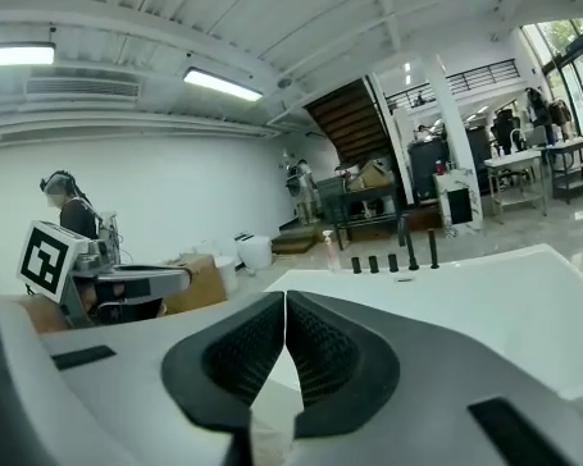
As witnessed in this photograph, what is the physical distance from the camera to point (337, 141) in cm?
449.9

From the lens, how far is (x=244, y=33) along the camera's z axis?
141.8 centimetres

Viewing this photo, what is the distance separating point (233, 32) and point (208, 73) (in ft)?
1.82

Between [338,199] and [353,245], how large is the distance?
837 millimetres

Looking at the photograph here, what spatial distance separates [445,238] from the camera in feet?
7.44

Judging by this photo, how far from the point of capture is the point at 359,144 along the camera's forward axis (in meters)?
4.39

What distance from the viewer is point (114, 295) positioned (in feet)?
0.54

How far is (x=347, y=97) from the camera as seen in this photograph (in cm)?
326.7

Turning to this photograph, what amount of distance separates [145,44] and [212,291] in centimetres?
292.9

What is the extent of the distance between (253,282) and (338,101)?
3.85 meters

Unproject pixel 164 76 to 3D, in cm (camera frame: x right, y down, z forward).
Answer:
(-152.3, -180.2, 155.9)

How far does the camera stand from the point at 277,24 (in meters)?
1.39

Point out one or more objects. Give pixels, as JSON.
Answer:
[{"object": "bathtub", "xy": [492, 313]}]

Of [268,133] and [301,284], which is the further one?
[268,133]

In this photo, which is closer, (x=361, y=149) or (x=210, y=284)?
(x=210, y=284)

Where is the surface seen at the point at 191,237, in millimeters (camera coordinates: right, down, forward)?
(-1630, 115, 2995)

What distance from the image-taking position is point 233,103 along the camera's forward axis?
2906 mm

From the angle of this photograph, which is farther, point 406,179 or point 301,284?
point 406,179
